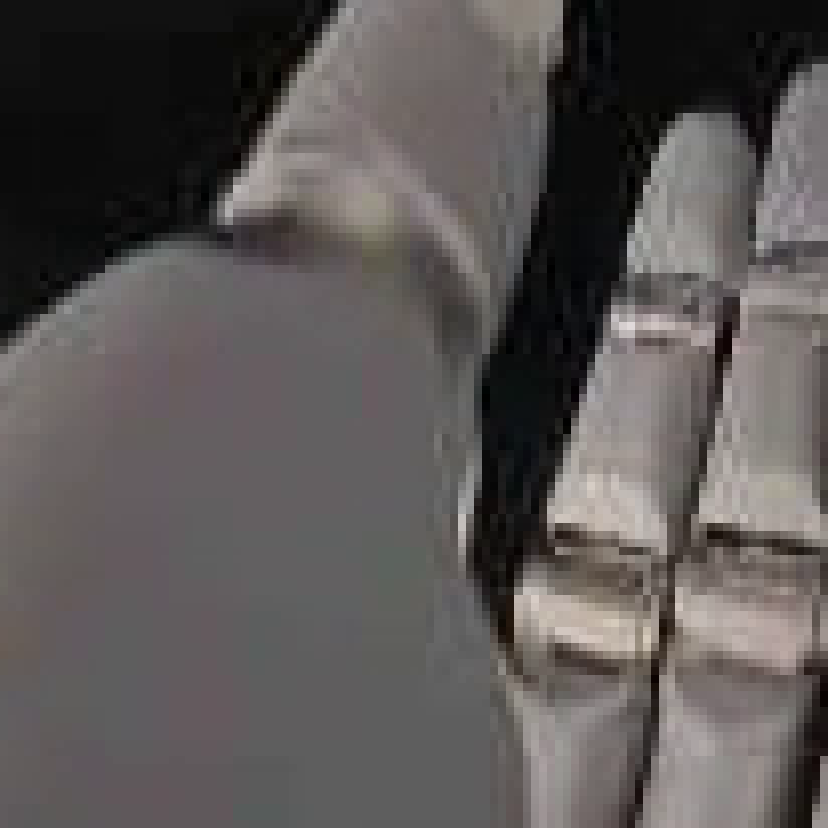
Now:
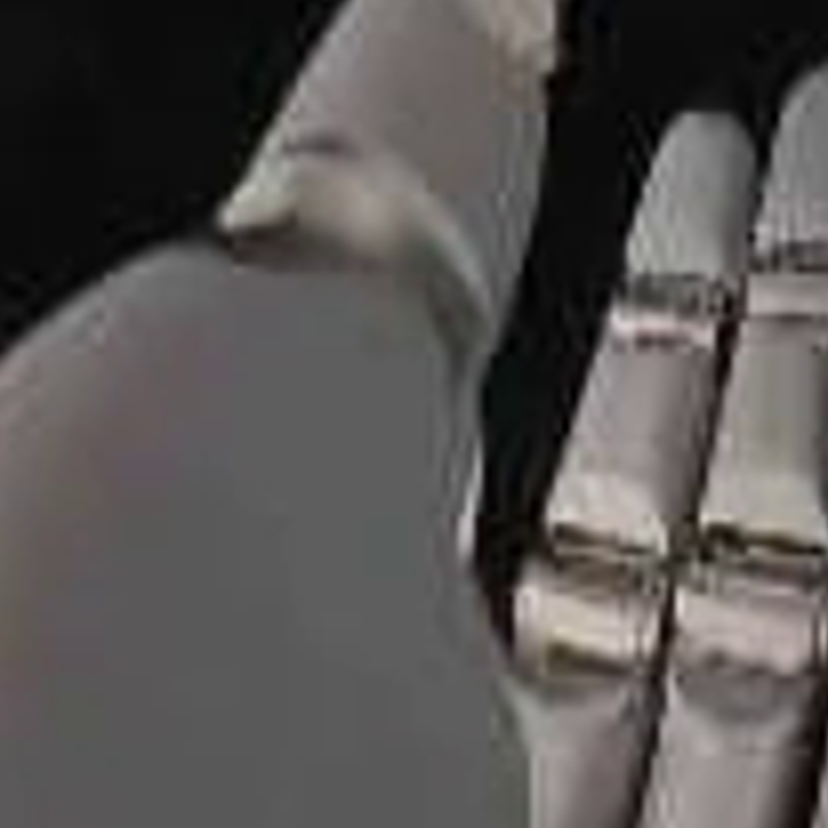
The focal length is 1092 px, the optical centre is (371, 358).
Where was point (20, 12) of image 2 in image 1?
out of view
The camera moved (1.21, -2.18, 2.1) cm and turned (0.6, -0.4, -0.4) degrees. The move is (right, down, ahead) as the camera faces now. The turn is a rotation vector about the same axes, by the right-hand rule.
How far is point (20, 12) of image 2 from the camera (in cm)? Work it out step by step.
In image 1: out of view, so can't triangulate
Depth ≈ 86.6 cm
